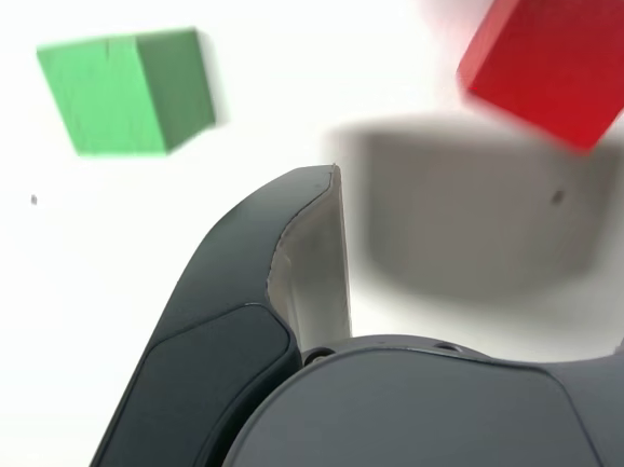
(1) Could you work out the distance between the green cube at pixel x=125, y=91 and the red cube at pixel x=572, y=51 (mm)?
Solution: 136 mm
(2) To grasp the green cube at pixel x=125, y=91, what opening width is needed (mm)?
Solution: 55 mm
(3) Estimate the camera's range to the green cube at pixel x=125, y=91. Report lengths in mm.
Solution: 142 mm
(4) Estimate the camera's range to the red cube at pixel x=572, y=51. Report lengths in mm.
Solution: 107 mm
